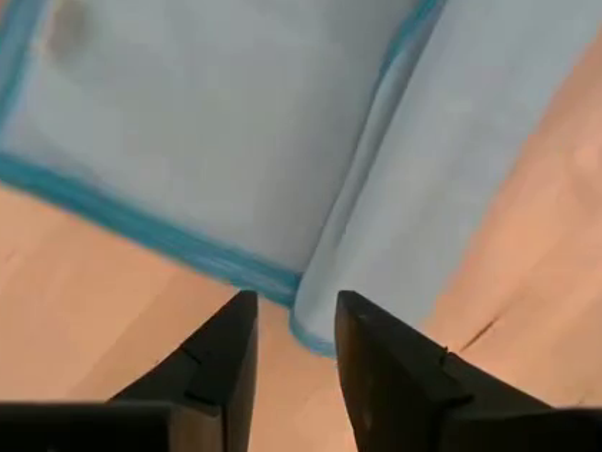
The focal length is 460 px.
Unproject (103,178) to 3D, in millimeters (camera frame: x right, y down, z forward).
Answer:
(-75, -18, 169)

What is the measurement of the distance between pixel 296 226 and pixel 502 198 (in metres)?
0.099

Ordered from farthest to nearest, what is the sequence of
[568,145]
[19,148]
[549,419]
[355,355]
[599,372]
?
[599,372] → [568,145] → [19,148] → [355,355] → [549,419]

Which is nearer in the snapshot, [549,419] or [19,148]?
[549,419]

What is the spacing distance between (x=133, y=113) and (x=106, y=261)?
0.192 ft

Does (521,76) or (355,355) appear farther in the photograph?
(521,76)

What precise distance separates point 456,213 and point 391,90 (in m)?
0.065

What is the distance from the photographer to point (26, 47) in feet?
0.498

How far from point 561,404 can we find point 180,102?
258 mm

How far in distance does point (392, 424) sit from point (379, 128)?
0.143 meters

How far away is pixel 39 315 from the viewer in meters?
0.174

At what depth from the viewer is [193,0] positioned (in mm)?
165

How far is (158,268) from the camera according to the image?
184 mm

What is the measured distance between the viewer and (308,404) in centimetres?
22.1

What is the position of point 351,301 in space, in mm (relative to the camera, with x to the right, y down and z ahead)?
(10, 16, 99)

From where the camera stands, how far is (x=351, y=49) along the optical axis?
0.609 feet

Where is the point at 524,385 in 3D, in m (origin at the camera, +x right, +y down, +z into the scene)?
(0.119, 0.086, 0.257)

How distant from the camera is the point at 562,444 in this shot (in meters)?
0.041

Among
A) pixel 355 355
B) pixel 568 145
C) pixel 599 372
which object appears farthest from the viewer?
pixel 599 372

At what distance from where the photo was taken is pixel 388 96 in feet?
0.639

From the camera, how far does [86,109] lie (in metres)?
0.162

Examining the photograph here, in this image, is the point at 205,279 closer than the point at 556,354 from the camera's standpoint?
Yes

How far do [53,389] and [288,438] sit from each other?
110 mm
